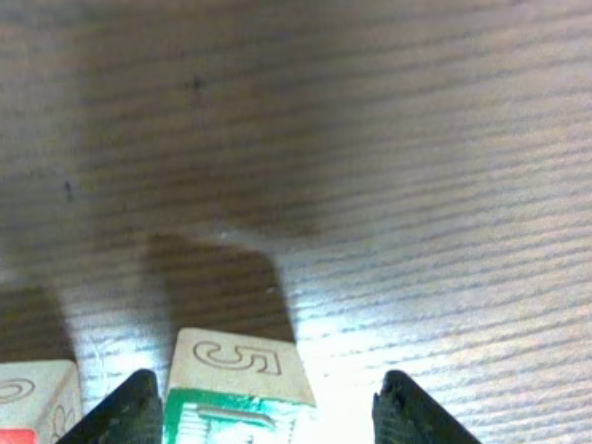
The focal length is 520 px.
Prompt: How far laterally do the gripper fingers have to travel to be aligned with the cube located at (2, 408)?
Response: left: 2.0 inches

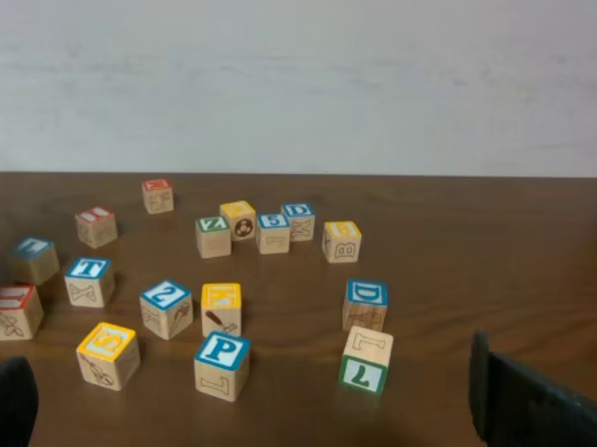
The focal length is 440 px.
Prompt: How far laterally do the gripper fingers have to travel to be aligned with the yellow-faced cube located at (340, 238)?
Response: right: 3.5 inches

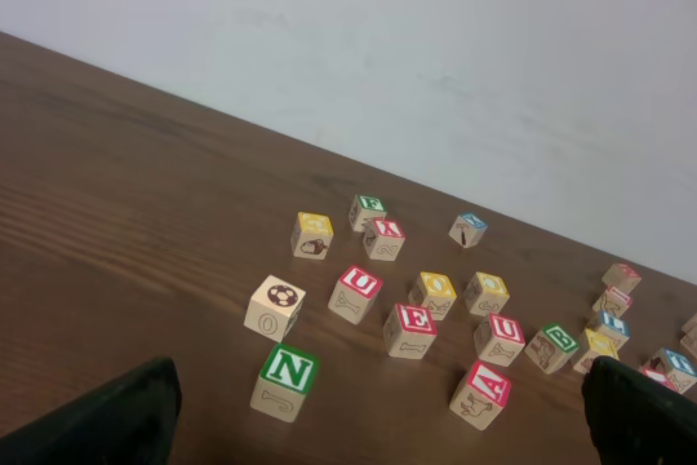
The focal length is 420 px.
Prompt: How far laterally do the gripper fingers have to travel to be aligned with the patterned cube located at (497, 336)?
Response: right: 3.9 inches

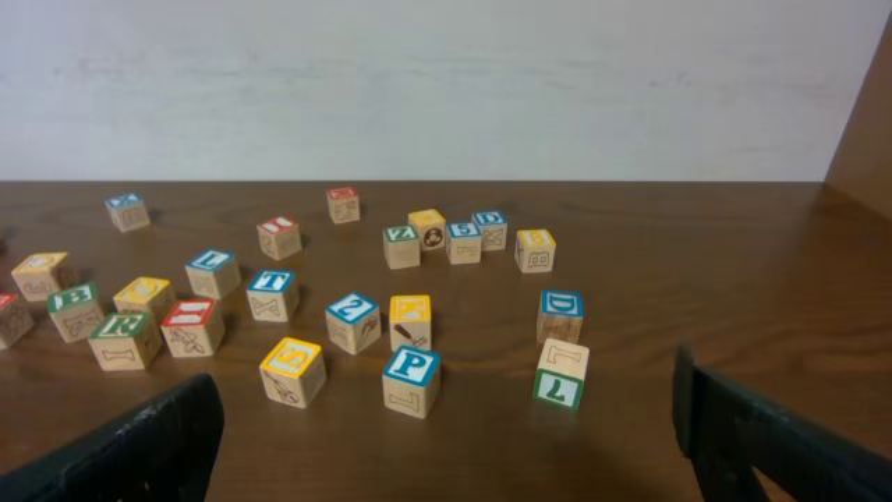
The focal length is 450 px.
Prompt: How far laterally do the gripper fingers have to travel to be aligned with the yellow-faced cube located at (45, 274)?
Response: left: 13.2 inches

